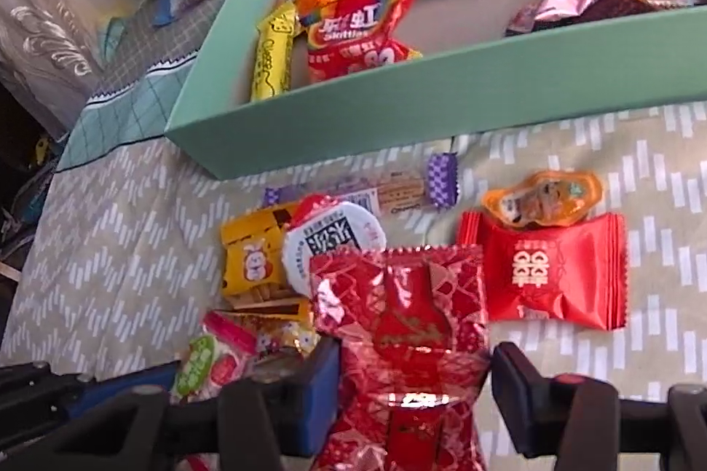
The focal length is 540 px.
Would a robot that picked up the purple-ended bar at (397, 187) and carried it to the crinkled red foil packet at (397, 325) need to move it farther from the camera or closer to the camera?

closer

The red square packet at (550, 274) is the target. Does the crinkled red foil packet at (397, 325) need to go farther from the camera or closer to it to reach it? Answer with one word.

farther

Which direction on screen, down or up, brings the orange jelly cup at (542, 197) to the red square packet at (550, 274)?

down

Horizontally in the photo, is the path from the red square packet at (550, 274) to the purple-ended bar at (397, 187) to the right or to the left?

left

in this photo, which way does the purple-ended bar at (397, 187) have to slide to end up at the orange jelly cup at (542, 197): right or left?

right

To place the red square packet at (550, 274) at the crinkled red foil packet at (397, 325), which direction across the image would it travel, left or right?

left

Where is the purple-ended bar at (397, 187) vertically in the frame compared to the red square packet at (550, 274), up or down?

up

